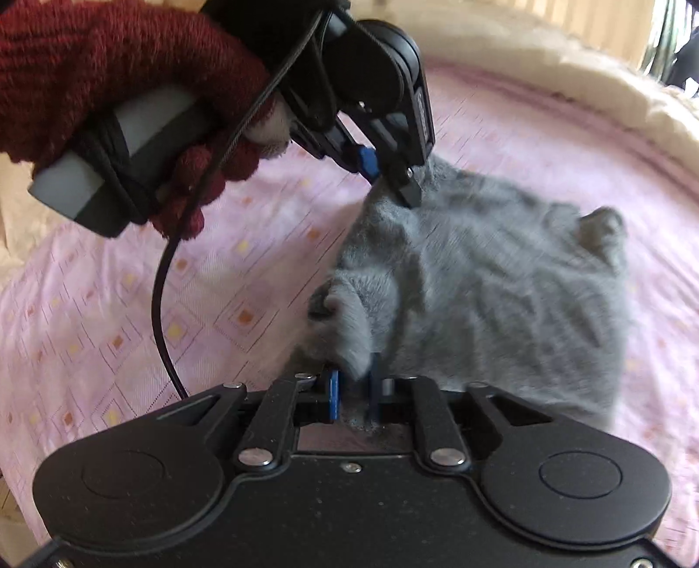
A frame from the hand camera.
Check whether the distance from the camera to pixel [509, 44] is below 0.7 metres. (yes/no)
Yes
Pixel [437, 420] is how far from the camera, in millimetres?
70 millimetres
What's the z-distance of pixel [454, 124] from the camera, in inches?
14.8 inches
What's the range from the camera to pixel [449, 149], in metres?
0.341 metres
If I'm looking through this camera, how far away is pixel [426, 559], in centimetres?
3.3 centimetres
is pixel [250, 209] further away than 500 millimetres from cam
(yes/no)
No
